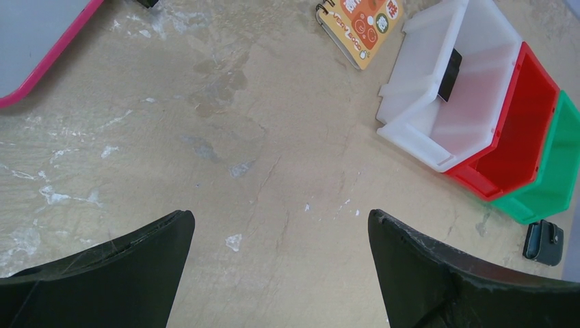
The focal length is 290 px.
Q1. What's the z-distance of the spot at pixel column 549, row 173 from the camera, in m?
A1. 0.476

Q2. Using depth, how far is the spot at pixel column 72, row 93 from the spot at pixel column 143, row 70, in m?
A2. 0.053

Q3. farther from camera: the spot at pixel column 72, row 93 than the spot at pixel column 275, row 17?
A3. no

